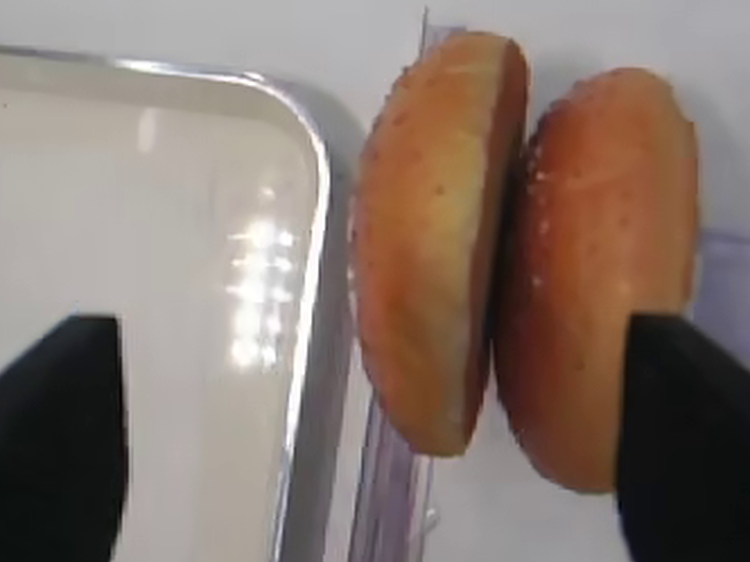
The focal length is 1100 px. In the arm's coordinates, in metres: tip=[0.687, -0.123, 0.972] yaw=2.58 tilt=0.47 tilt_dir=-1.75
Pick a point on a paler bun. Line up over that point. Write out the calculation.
Paler bun: at (437, 240)
Going straight down, the gripper lands at: (448, 322)
Offset right in the picture ~ -0.002 m
Offset up in the picture ~ 0.014 m
Picture right, in the arm's axes = (cos(yaw), sin(yaw)) = (cos(2.58), sin(2.58)) = (-0.846, 0.533)
Picture up, in the arm's axes = (-sin(yaw), cos(yaw)) = (-0.533, -0.846)
Move = offset right * picture right + offset up * picture up = -0.002 * (-0.846, 0.533) + 0.014 * (-0.533, -0.846) = (-0.006, -0.013) m
Target = tip + move = (0.687, -0.123) + (-0.006, -0.013) = (0.681, -0.136) m
Distance to move = sqrt((-0.006)**2 + (-0.013)**2) = 0.014 m
Lined up to begin with (within 0.02 m)? 0.014 < 0.02, so yes
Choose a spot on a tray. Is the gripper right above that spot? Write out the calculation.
Tray: at (290, 330)
Going straight down, the gripper lands at: (448, 322)
Offset right in the picture ~ -0.057 m
Offset up in the picture ~ -0.013 m
Picture right, in the arm's axes = (cos(yaw), sin(yaw)) = (cos(2.58), sin(2.58)) = (-0.846, 0.533)
Picture up, in the arm's axes = (-sin(yaw), cos(yaw)) = (-0.533, -0.846)
Move = offset right * picture right + offset up * picture up = -0.057 * (-0.846, 0.533) + (-0.013) * (-0.533, -0.846) = (0.055, -0.019) m
Target = tip + move = (0.687, -0.123) + (0.055, -0.019) = (0.742, -0.142) m
Distance to move = sqrt(0.055**2 + (-0.019)**2) = 0.058 m
Lined up (within 0.02 m)? 0.058 >= 0.02, so no
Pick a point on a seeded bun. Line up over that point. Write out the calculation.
Seeded bun: at (599, 276)
Going straight down, the gripper lands at: (448, 322)
Offset right in the picture ~ 0.027 m
Offset up in the picture ~ 0.008 m
Picture right, in the arm's axes = (cos(yaw), sin(yaw)) = (cos(2.58), sin(2.58)) = (-0.846, 0.533)
Picture up, in the arm's axes = (-sin(yaw), cos(yaw)) = (-0.533, -0.846)
Move = offset right * picture right + offset up * picture up = 0.027 * (-0.846, 0.533) + 0.008 * (-0.533, -0.846) = (-0.027, 0.008) m
Target = tip + move = (0.687, -0.123) + (-0.027, 0.008) = (0.660, -0.115) m
Distance to move = sqrt((-0.027)**2 + 0.008**2) = 0.028 m
Lined up to begin with (within 0.02 m)? 0.028 >= 0.02, so no
